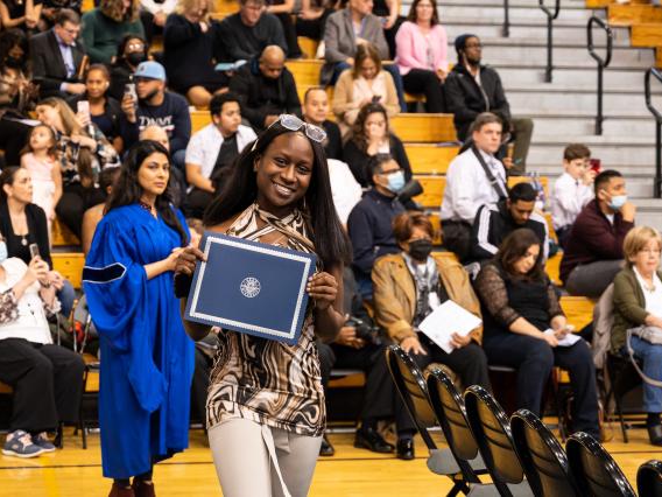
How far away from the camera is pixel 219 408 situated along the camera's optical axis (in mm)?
5246

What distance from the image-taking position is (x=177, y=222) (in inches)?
337

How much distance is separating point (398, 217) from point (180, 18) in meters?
4.26

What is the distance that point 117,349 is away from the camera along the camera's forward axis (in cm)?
830

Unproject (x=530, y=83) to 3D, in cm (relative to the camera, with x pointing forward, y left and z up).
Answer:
(1765, -183, 151)

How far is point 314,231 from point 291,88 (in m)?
9.41

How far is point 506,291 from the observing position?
474 inches

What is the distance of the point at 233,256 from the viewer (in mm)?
5326

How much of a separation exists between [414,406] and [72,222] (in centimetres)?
560

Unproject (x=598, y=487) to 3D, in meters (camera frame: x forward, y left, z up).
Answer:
(4.96, -0.69, -0.61)

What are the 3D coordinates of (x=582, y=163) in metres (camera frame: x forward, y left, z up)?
(14.64, -1.90, 0.64)

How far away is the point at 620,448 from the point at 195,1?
5.74m

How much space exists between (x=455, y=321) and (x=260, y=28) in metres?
5.00

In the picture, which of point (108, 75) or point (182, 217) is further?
point (108, 75)

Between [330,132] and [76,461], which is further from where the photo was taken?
[330,132]

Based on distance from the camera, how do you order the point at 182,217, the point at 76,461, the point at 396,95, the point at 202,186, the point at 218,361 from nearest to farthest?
the point at 218,361, the point at 182,217, the point at 76,461, the point at 202,186, the point at 396,95

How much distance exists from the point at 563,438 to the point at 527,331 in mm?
725

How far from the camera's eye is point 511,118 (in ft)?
51.0

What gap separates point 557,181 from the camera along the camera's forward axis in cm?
1445

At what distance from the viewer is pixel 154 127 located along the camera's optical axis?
42.1 feet

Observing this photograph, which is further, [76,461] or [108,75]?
[108,75]

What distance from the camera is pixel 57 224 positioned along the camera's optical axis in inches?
504

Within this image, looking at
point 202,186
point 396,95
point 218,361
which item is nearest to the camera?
point 218,361
